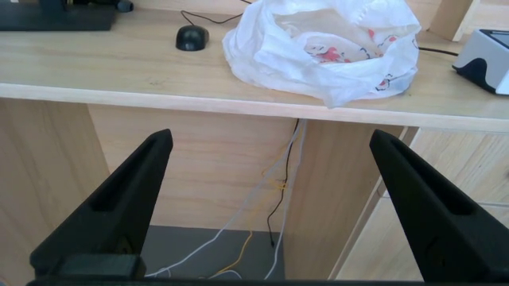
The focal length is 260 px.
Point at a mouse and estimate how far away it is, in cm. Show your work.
Location: (193, 34)
Edges: (176, 38), (208, 38)
Size in the image = 208 − 176 = 32 px
Real size ≈ 5.5 cm
Depth = focal length × real size / size in the image = 260 × 5.5 / 32 = 44.7 cm
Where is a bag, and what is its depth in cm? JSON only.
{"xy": [329, 50], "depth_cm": 46.4}
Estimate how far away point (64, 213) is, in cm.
80.9
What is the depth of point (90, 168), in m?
0.906
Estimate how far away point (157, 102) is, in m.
0.296
